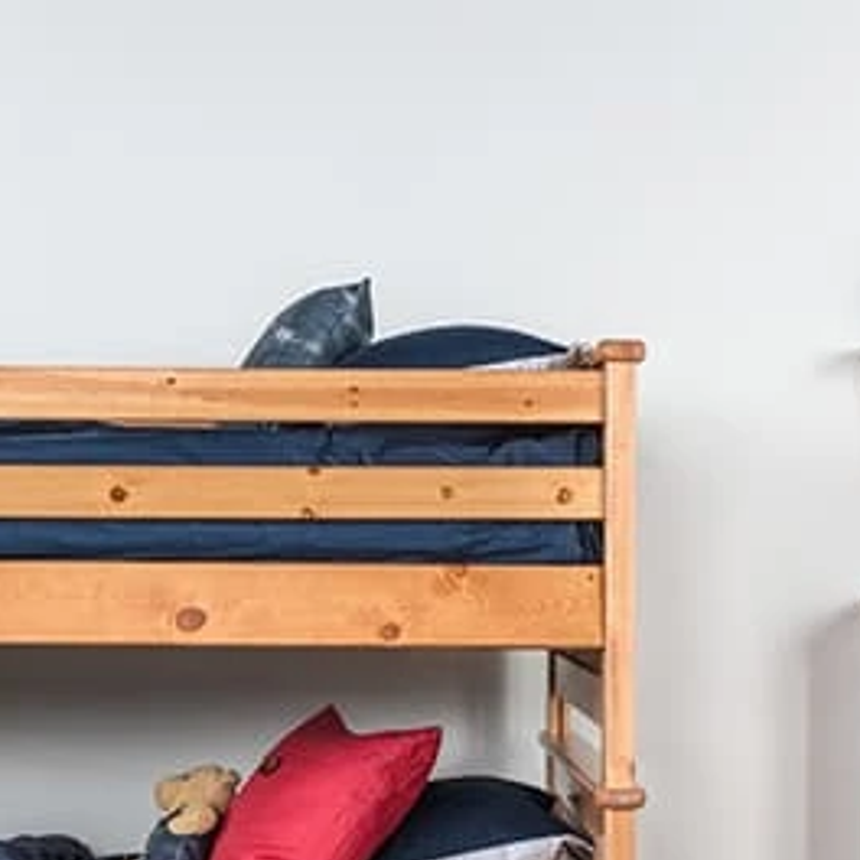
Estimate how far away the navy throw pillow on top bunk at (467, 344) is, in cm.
334.4
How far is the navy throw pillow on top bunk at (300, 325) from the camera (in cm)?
352.3
